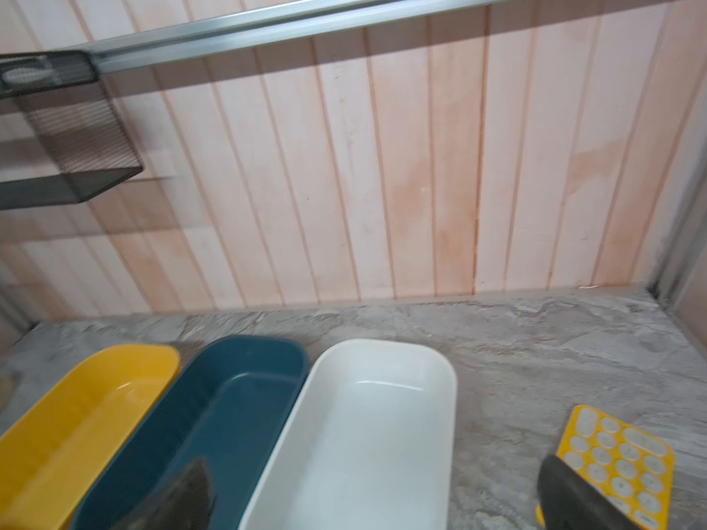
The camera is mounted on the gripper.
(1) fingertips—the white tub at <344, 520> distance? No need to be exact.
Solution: about 0.27 metres
